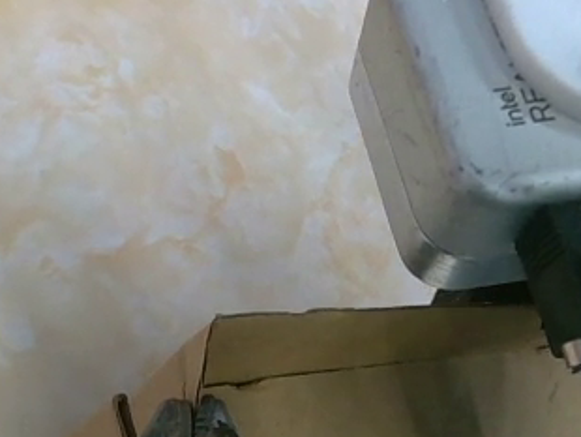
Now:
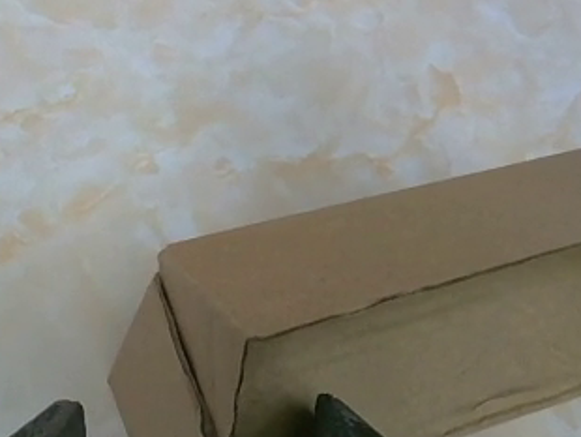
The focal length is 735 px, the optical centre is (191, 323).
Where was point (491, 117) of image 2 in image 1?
[272, 189]
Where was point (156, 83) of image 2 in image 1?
out of view
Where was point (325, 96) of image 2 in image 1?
[129, 185]
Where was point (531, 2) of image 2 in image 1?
[287, 81]
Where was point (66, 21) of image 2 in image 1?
out of view
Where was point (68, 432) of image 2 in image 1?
on the gripper
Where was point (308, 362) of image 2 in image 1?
moved
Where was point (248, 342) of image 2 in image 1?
moved
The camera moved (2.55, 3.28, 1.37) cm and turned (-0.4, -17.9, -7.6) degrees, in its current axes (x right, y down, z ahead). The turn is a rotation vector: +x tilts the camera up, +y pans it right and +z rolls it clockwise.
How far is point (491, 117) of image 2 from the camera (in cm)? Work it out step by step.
In image 1: (272, 189)
Lens distortion: small
Corrected for the turn = (272, 189) rotated by (0.4, 17.9, 7.6) degrees = (541, 200)
Disparity in y = 200 - 117 = 83 px
Pixels from centre = 200 - 323 = -123 px
Depth = (focal length * move down - pixels from centre * move ahead) / disparity = (735 * 3.28 - (-123) * 1.37) / 83 = (2410.8 - (-168.51)) / 83 = 2579.31 / 83 = 31.1 cm
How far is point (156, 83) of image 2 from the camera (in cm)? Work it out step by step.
In image 1: out of view, so can't triangulate
Estimated depth ≈ 27.7 cm
